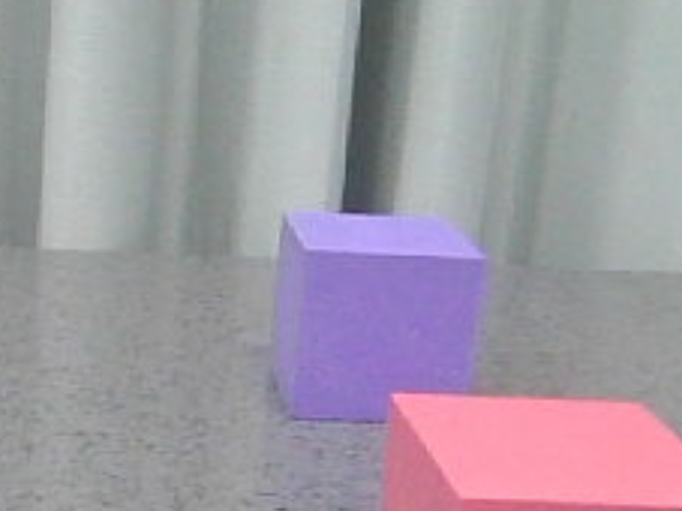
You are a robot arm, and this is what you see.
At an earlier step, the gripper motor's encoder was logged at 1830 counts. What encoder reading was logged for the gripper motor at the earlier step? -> 1830 counts
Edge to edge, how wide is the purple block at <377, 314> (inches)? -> 2.9 inches
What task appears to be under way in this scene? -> The task may involve handling coloured blocks, although no action is visible in the photograph.
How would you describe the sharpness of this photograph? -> The image is somewhat soft and grainy, with limited fine detail.
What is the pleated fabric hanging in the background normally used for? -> Blocking light and providing privacy
